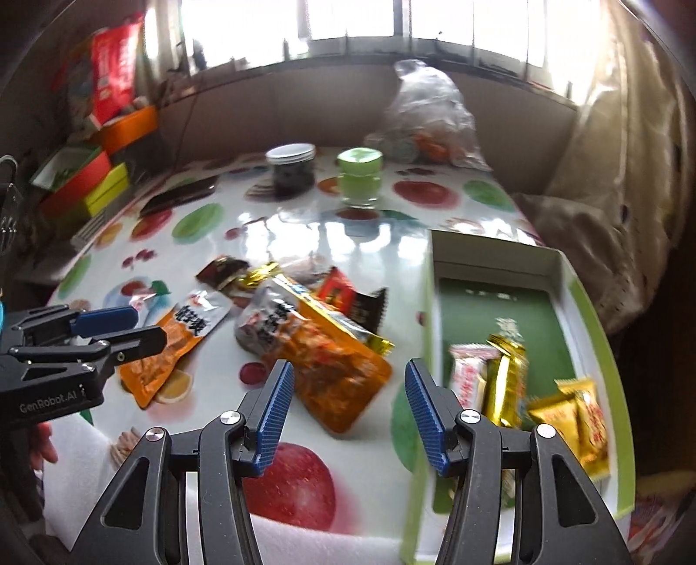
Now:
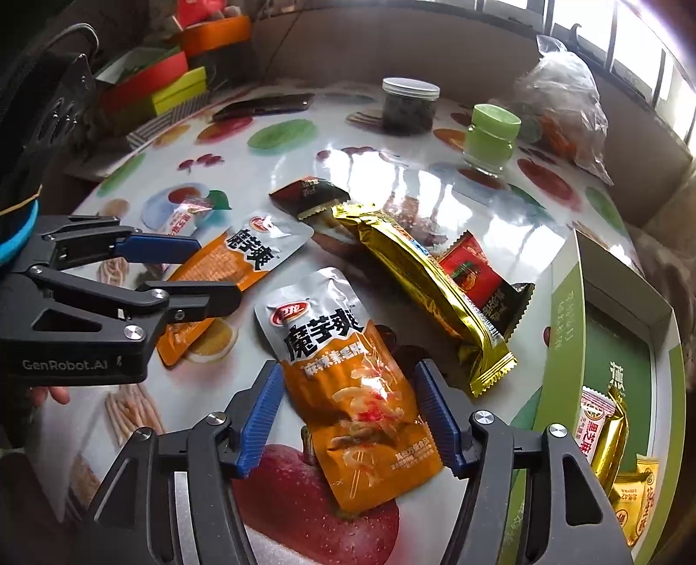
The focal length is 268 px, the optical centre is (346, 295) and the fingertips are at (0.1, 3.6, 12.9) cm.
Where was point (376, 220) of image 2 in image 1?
[272, 275]
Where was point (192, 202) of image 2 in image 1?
[141, 292]
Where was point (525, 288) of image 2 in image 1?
[382, 293]
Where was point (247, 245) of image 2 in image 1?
[188, 318]
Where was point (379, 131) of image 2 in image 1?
[272, 200]
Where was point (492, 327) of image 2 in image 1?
[361, 328]
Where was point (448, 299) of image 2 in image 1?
[327, 319]
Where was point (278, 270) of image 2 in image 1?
[211, 333]
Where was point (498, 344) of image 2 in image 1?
[368, 338]
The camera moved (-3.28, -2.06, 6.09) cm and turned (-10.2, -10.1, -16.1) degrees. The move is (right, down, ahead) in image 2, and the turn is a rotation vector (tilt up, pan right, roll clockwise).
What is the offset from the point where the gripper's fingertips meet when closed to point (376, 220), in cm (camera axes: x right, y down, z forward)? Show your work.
Same point in image 1: (272, 275)
Lens distortion: too large to triangulate
Depth: about 14.7 cm
Right of the camera: about 1.7 cm
Down from the camera: about -4.3 cm
Offset = (right, down, depth) - fingertips = (1.7, -4.3, 14.7) - (0.1, 3.6, 12.9) = (1.6, -7.9, 1.8) cm
Is that point where the fingertips would close? no
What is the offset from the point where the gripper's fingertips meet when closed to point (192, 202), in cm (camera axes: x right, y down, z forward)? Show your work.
Same point in image 1: (141, 292)
Lens distortion: too large to triangulate
Depth: about 17.6 cm
Right of the camera: about -12.1 cm
Down from the camera: about -7.4 cm
Offset = (right, down, depth) - fingertips = (-12.1, -7.4, 17.6) - (0.1, 3.6, 12.9) = (-12.2, -11.0, 4.7) cm
Is that point where the fingertips would close? no
